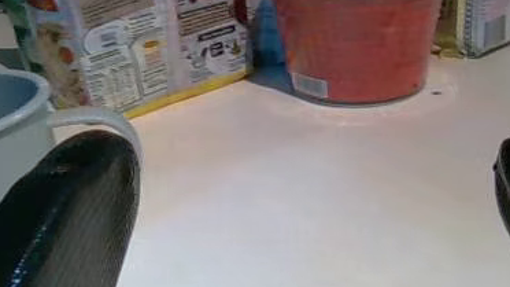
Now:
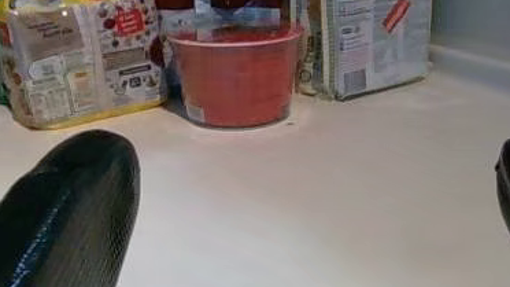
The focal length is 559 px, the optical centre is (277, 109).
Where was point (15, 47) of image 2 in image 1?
[63, 10]
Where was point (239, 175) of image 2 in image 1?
[428, 175]
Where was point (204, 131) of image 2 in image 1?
[328, 109]
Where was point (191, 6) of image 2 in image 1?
out of view
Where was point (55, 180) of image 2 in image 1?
on the gripper
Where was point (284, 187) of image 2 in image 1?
out of view
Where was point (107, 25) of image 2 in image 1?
out of view
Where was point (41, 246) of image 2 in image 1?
on the gripper
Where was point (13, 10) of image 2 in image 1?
out of view
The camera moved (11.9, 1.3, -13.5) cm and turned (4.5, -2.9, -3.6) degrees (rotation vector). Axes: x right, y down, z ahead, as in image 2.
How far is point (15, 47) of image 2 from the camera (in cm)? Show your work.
Match in image 1: (63, 10)
Lens distortion: small
Corrected for the turn = (63, 10) rotated by (-4.5, 2.9, 3.6) degrees = (102, 44)
Parallax in x = 102 - 15 = 87 px
Pixels from centre = 102 - 277 = -175 px
Depth = (focal length * move right - pixels from centre * move ahead) / parallax = (559 * 11.9 - (-175) * (-13.5)) / 87 = (6652.1 - 2362.5) / 87 = 4289.6 / 87 = 49.3 cm
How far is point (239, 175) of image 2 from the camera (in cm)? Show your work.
Match in image 1: (428, 175)
Lens distortion: small
Corrected for the turn = (428, 175) rotated by (-4.5, 2.9, 3.6) degrees = (455, 232)
Parallax in x = 455 - 239 = 216 px
Pixels from centre = 455 - 277 = 178 px
Depth = (focal length * move right - pixels from centre * move ahead) / parallax = (559 * 11.9 - 178 * (-13.5)) / 216 = (6652.1 - (-2403)) / 216 = 9055.1 / 216 = 41.9 cm
